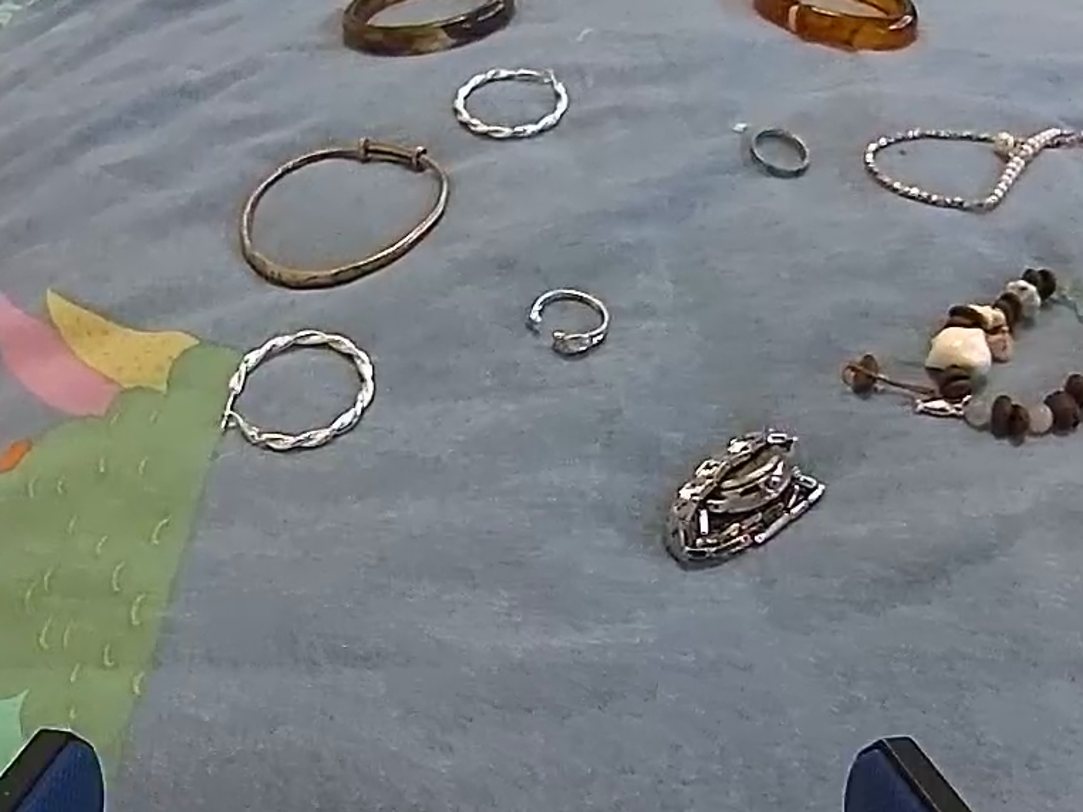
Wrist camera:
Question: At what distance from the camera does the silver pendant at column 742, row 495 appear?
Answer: 195 mm

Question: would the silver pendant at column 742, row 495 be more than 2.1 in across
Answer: No

